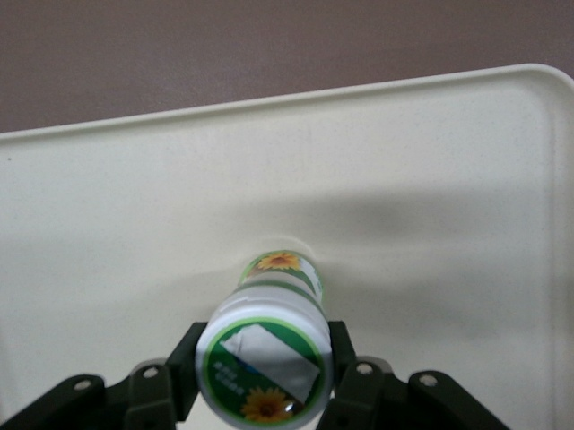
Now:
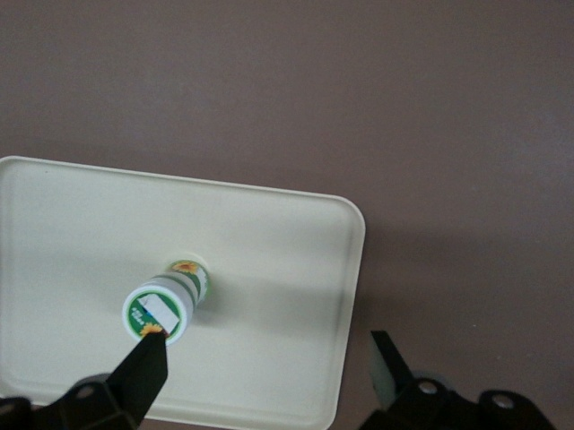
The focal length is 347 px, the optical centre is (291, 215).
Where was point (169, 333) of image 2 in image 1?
[303, 402]
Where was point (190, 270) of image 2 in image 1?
[290, 264]
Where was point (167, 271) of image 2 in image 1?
[253, 275]
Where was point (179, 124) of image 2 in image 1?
[208, 14]
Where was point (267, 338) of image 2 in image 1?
[436, 349]
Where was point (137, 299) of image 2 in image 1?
[221, 343]
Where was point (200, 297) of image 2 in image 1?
[318, 308]
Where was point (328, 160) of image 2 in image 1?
[491, 7]
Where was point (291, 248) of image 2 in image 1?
[450, 187]
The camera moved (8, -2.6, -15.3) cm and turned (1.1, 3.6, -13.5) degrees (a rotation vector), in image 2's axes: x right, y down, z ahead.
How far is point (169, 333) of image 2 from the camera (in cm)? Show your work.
Same point in image 1: (303, 402)
Lens distortion: small
Corrected for the turn = (303, 402) rotated by (-1.1, -3.6, 13.5) degrees = (236, 406)
Shift in y = 406 - 333 = 73 px
Pixels from centre = 406 - 215 = 191 px
Depth = (focal length * move down - pixels from centre * move ahead) / shift = (347 * (-2.6) - 191 * (-15.3)) / 73 = (-902.2 - (-2922.3)) / 73 = 2020.1 / 73 = 27.7 cm
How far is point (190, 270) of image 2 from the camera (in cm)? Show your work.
Same point in image 1: (290, 264)
Lens distortion: small
Corrected for the turn = (290, 264) rotated by (-1.1, -3.6, 13.5) degrees = (256, 267)
Shift in x = 256 - 190 = 66 px
Pixels from centre = 256 - 291 = -35 px
Depth = (focal length * move right - pixels from centre * move ahead) / shift = (347 * 8 - (-35) * (-15.3)) / 66 = (2776 - 535.5) / 66 = 2240.5 / 66 = 33.9 cm
